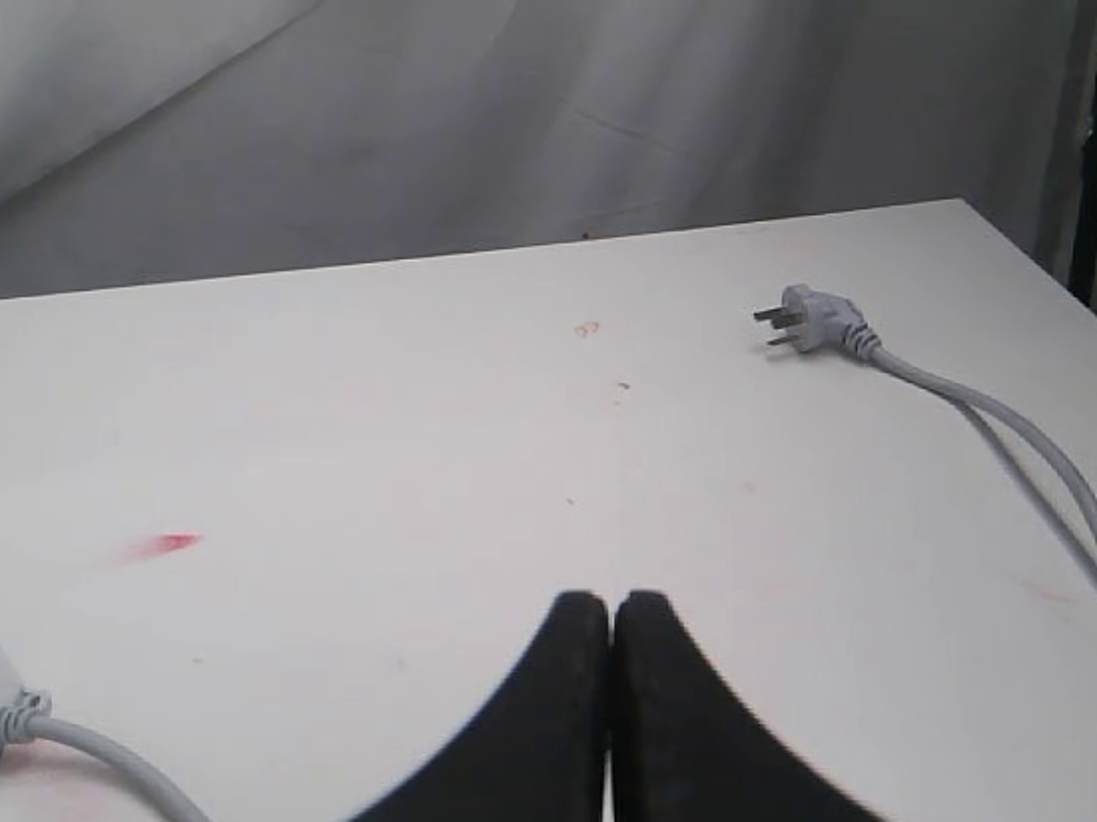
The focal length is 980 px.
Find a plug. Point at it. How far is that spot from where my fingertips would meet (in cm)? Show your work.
Where the fingertips would meet: at (609, 714), depth ≈ 12.0 cm
Plug: at (812, 320), depth ≈ 51.5 cm
Forward = object depth − fingertip depth = 51.5 − 12.0 = 39.5 cm
Right of the fingertips ≈ 11.2 cm
Down from the fingertips ≈ -9.5 cm
Straight-line distance = √(forward² + right² + down²) = √(39.5² + 11.2² + (-9.5)²) = 42.1 cm
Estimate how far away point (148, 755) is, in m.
0.33
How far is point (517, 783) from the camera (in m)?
0.07
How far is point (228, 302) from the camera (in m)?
0.63
